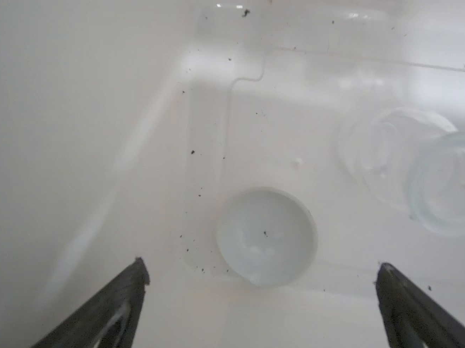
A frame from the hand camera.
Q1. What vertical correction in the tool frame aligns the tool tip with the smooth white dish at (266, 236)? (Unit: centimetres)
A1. 5 down

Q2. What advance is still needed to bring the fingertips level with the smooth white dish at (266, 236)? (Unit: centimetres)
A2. 6

